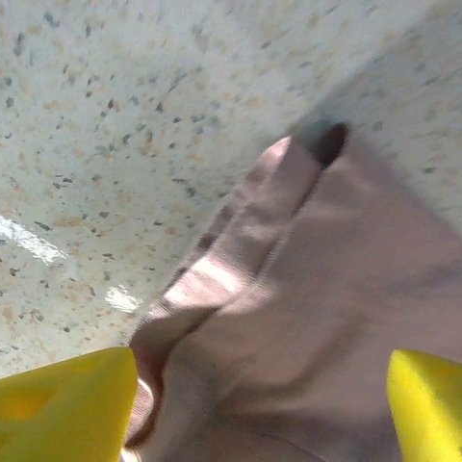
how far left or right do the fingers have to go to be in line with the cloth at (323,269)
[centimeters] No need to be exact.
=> Best guess: 2 cm to the right.
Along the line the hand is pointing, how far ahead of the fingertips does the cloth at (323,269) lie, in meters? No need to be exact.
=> Around 0.05 m to go.
